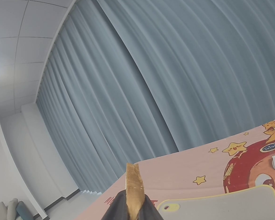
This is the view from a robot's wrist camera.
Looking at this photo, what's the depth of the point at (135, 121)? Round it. 121 cm
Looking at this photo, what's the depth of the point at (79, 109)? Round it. 174 cm
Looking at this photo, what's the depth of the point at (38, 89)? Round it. 261 cm
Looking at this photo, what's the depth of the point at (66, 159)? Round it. 253 cm
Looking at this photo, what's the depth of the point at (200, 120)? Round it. 91 cm
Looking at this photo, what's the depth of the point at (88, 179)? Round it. 215 cm
